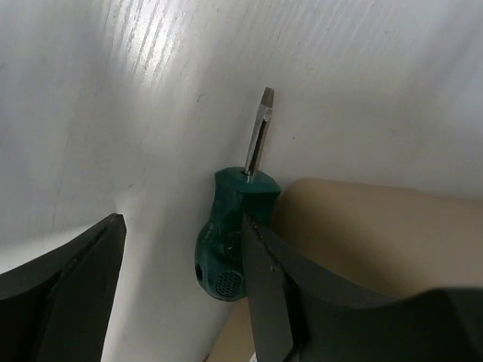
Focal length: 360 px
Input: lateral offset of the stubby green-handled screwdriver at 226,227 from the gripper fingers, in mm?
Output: Right: 19 mm.
